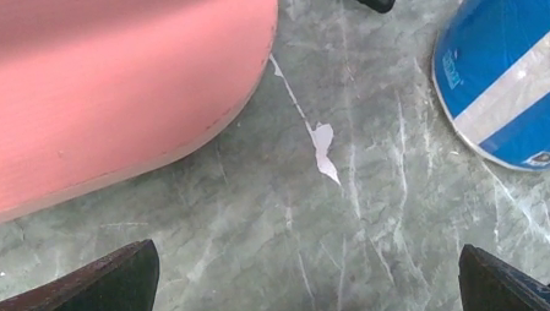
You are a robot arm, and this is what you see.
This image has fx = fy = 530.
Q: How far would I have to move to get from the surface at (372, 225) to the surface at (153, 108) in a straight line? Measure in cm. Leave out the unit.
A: 12.3
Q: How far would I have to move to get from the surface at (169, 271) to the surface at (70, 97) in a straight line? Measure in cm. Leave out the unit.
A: 8.9
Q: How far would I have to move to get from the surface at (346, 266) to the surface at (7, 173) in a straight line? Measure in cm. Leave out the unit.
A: 15.7
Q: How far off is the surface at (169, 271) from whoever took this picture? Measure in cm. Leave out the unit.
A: 25.1
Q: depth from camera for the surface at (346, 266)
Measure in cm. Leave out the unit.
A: 26.3
